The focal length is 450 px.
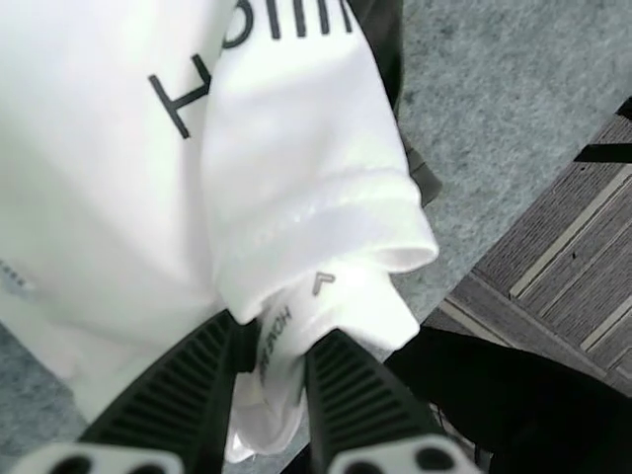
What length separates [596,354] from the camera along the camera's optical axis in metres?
1.222

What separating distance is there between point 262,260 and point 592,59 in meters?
0.156

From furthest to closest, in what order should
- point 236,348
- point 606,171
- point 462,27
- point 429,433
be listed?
point 606,171 → point 462,27 → point 236,348 → point 429,433

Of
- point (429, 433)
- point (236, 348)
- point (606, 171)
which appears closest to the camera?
point (429, 433)

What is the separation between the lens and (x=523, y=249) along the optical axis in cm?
109.4

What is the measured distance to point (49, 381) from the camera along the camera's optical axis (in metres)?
0.211

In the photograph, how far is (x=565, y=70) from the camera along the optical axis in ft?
0.575

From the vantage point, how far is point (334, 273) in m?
0.109

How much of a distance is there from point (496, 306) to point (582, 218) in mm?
290

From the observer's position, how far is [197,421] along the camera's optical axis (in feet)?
0.288

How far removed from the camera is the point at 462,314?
3.769ft

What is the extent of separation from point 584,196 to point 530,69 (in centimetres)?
103.9

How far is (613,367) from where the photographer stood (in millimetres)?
1242

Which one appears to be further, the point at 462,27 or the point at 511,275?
the point at 511,275

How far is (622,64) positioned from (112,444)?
8.31 inches

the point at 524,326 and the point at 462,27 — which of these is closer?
the point at 462,27

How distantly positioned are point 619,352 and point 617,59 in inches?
52.50

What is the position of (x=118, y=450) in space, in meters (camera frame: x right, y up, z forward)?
(-0.032, -0.036, 0.075)

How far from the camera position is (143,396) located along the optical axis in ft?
0.296

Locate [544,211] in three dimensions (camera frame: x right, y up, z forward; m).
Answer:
(0.554, 0.051, 1.064)

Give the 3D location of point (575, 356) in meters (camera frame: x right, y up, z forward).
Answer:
(0.721, -0.335, 1.223)

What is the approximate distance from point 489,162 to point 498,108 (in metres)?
0.022
